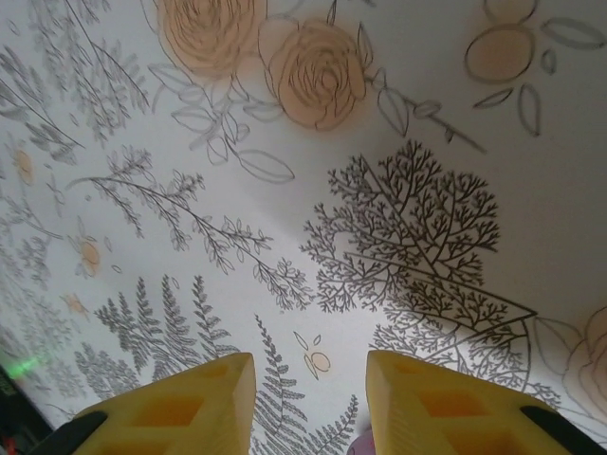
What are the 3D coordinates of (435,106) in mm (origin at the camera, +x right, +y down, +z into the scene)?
(30, -28, 86)

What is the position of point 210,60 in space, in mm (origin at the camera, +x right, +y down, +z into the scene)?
(-29, -51, 112)

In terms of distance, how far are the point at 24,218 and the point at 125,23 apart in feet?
0.455

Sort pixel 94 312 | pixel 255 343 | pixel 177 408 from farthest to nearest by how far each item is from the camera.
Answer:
pixel 94 312
pixel 255 343
pixel 177 408

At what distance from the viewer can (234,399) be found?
0.071m

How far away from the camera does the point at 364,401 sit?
12.3 cm

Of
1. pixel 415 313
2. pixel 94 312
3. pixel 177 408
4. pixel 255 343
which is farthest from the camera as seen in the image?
pixel 94 312

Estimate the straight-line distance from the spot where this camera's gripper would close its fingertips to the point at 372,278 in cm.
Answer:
3.1

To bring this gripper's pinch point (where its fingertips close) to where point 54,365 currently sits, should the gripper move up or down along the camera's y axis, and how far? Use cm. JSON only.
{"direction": "down", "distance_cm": 5.7}

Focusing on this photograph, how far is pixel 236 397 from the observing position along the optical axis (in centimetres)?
7.3

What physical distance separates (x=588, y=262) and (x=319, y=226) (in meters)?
0.066

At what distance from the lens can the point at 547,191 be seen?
8.0 centimetres

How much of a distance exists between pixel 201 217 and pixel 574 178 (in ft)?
0.361

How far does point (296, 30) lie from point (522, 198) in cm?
6.9

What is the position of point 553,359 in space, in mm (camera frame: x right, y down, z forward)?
(61, 32, 90)

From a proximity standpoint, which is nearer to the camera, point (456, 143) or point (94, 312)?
point (456, 143)

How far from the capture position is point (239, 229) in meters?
0.127

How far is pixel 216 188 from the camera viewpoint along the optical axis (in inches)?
4.95

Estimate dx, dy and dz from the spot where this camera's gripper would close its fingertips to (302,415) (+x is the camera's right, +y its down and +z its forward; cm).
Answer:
(-0.3, 3.6, 4.7)

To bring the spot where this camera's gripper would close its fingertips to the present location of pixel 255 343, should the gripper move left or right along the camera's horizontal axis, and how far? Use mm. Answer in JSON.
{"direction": "left", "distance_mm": 20}

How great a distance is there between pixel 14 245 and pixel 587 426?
277mm

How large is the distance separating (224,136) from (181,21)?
3.7 cm

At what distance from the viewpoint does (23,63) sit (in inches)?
6.23

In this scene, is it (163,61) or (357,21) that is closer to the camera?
(357,21)

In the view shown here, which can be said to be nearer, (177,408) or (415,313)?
(177,408)

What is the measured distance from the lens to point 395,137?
3.62 inches

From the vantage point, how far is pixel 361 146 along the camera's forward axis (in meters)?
0.097
